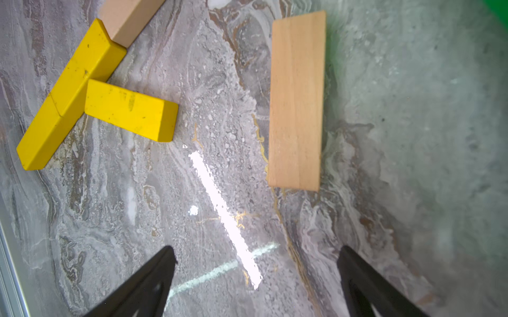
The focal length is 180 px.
Question: How much approach distance remains between the fingertips and the yellow block at <145, 115>?
Answer: 7.1 centimetres

Question: How much approach distance remains between the fingertips and the wooden block at <299, 33>?
Answer: 5.2 centimetres

Question: Lining up with the yellow block at <145, 115> — what's the left/right and up/down move for the gripper?
Answer: 8.4 centimetres to the left and 5.3 centimetres up

Question: I'm trying to aim at the wooden block at <299, 33> — tell me the sideways and up/down shift.
Answer: 2.4 centimetres to the right and 10.0 centimetres up

